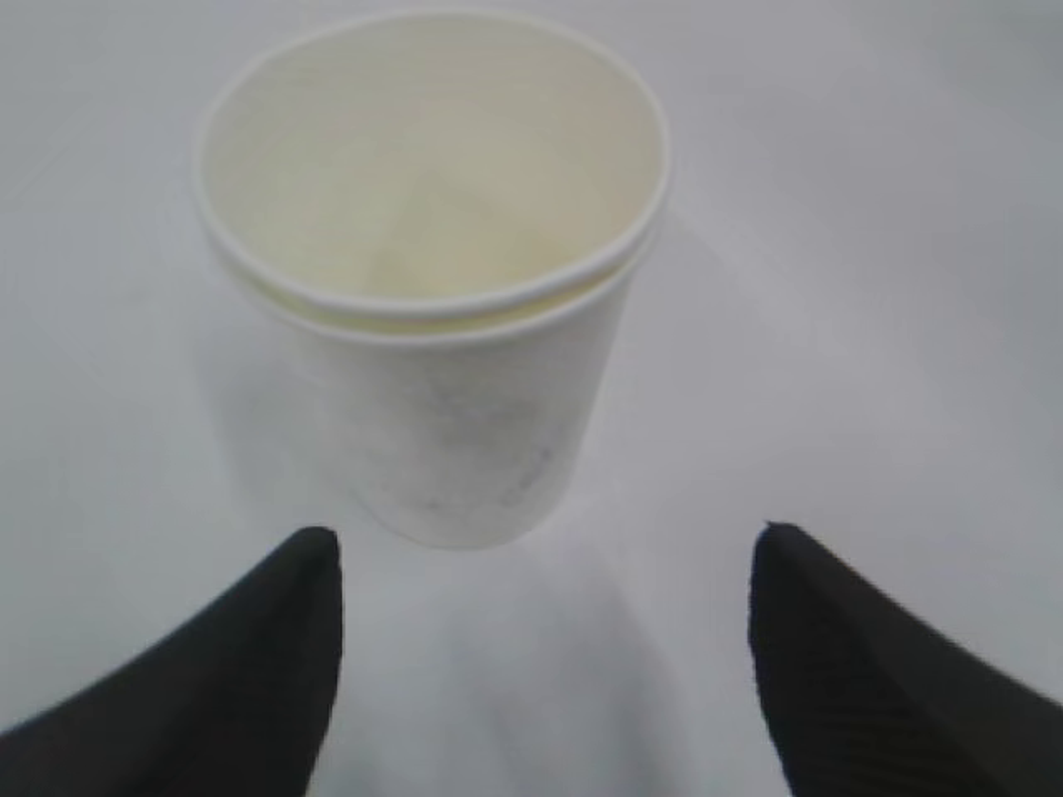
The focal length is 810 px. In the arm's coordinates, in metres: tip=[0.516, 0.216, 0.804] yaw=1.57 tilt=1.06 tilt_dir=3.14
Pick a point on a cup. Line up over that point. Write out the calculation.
Cup: at (434, 186)
Spot straight below the gripper: (538, 694)
Offset right in the picture ≈ -0.024 m
Offset up in the picture ≈ 0.086 m
Picture right, in the arm's axes = (cos(yaw), sin(yaw)) = (cos(1.57), sin(1.57)) = (0.001, 1.000)
Picture up, in the arm's axes = (-sin(yaw), cos(yaw)) = (-1.000, 0.001)
Move = offset right × picture right + offset up × picture up = -0.024 × (0.001, 1.000) + 0.086 × (-1.000, 0.001) = (-0.086, -0.024) m
Goal = tip + move = (0.516, 0.216) + (-0.086, -0.024) = (0.430, 0.192) m
Distance to move = √((-0.086)² + (-0.024)²) = 0.089 m
Lined up to begin with (within 0.02 m)? 0.089 ≥ 0.02, so no
